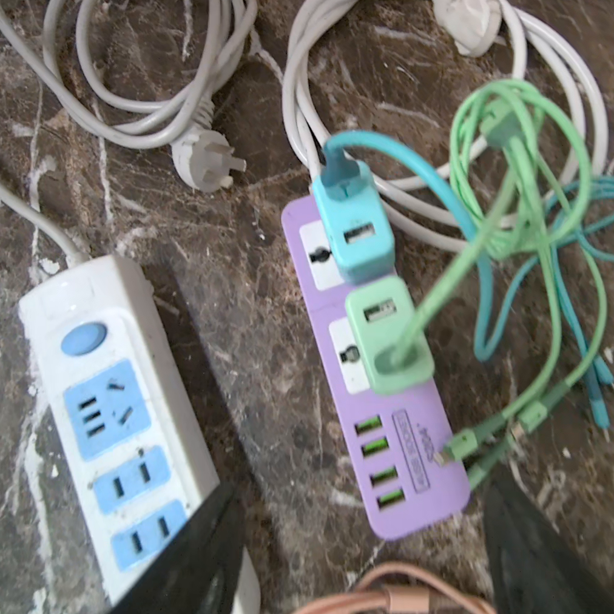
The straight-line distance between the gripper tips and the white power strip @ (144,475) is six inches.
From the end effector fingertips to the green plug @ (379,306) it is three inches.
To reach the purple power strip @ (415,428), the hand has to go right.
The approach depth from the fingertips to the purple power strip @ (415,428) is about three inches.
